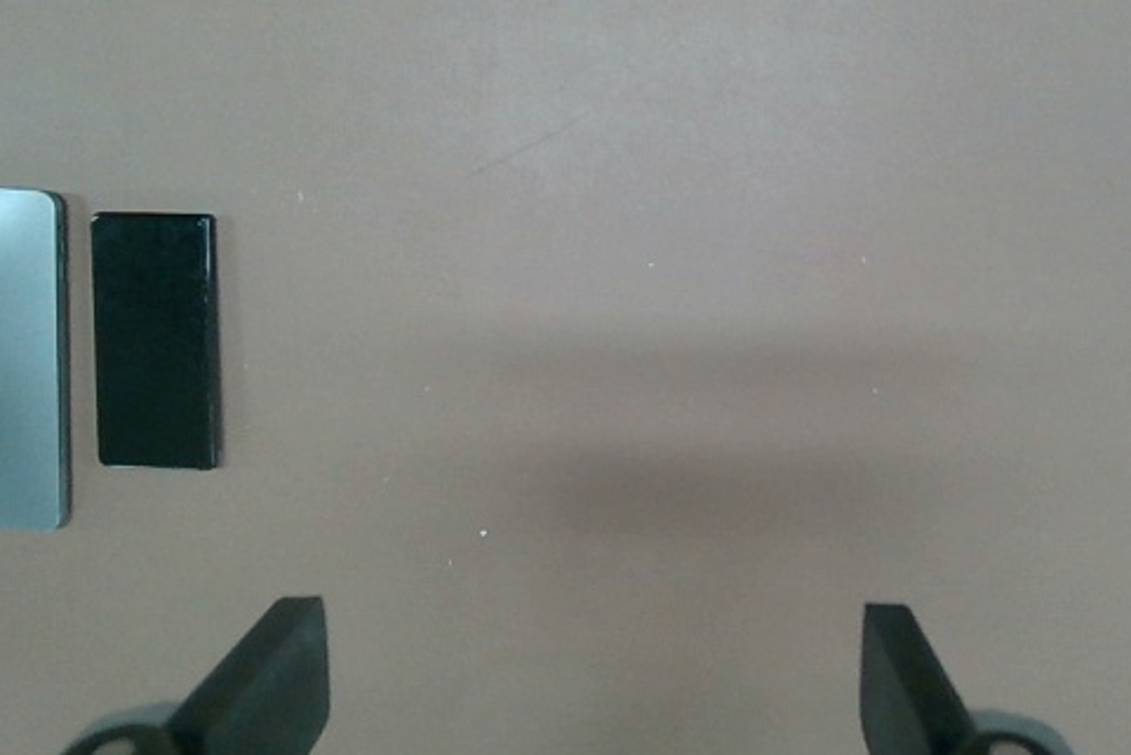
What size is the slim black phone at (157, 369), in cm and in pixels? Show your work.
Real span ≈ 15.5 cm
Endpoints: (153, 216), (160, 467)
Apparent span = √((160 − 153)² + (467 − 216)²) = 251 px
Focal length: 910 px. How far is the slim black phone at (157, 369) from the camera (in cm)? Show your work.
Depth = focal length × real span ÷ apparent span = 910 × 15.5 ÷ 251 = 56.2 cm
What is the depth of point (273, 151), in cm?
54.2
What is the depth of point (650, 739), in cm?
58.2
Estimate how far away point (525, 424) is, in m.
0.560
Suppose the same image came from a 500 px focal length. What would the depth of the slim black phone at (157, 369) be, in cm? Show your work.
Depth = focal length × real span ÷ apparent span = 500 × 15.5 ÷ 251 = 30.9 cm
